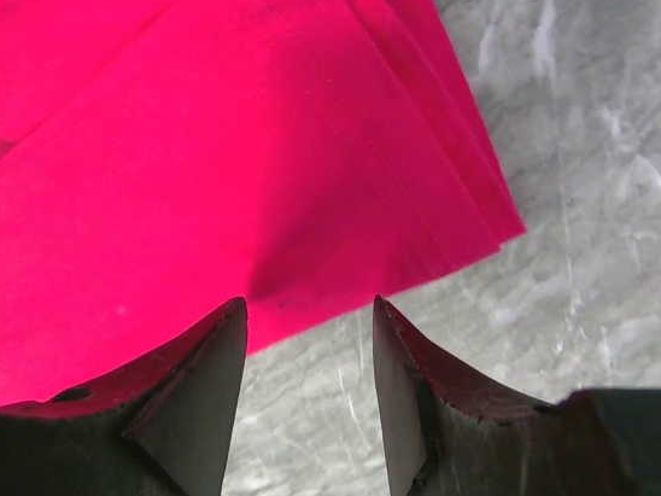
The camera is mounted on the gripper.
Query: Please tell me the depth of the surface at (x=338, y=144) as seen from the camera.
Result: 0.14 meters
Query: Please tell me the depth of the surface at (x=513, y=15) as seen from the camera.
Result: 0.13 meters
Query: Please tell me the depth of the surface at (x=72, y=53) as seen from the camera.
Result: 0.13 meters
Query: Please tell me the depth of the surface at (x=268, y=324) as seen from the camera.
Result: 0.18 meters
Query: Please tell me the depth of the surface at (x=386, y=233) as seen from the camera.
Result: 0.16 meters
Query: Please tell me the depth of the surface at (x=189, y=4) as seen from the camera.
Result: 0.12 meters
